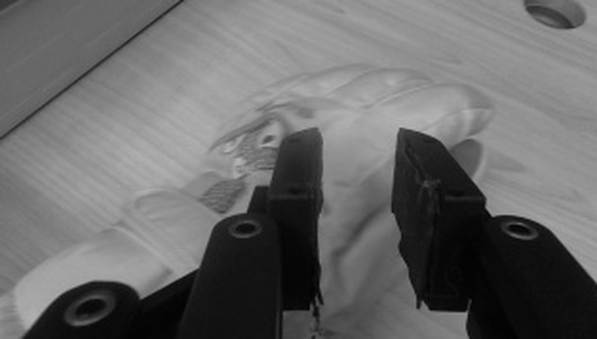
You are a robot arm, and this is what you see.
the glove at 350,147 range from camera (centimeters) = 15.2
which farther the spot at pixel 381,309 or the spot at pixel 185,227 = spot at pixel 381,309
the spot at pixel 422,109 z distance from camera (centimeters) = 16.4
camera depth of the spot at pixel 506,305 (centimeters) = 6.1
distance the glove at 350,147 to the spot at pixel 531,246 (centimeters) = 9.0
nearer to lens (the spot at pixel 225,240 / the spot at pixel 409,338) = spot at pixel 225,240
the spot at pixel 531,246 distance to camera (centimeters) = 6.6
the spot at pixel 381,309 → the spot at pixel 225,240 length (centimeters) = 16.2
